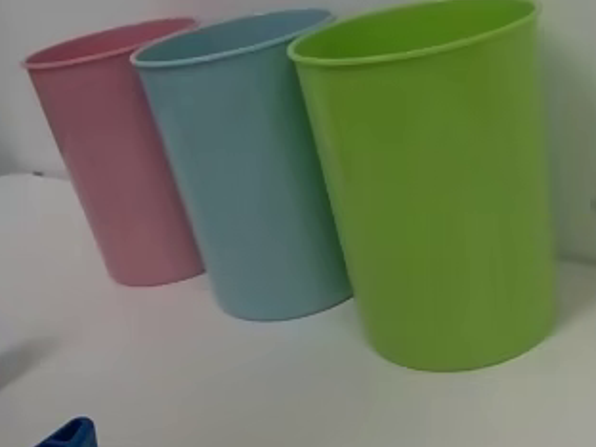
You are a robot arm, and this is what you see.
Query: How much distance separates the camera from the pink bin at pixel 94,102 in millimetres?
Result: 634 mm
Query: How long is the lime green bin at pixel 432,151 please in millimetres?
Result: 266 mm
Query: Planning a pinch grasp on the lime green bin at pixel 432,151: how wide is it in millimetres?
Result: 142 mm
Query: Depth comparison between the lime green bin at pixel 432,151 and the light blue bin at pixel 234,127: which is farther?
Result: The light blue bin
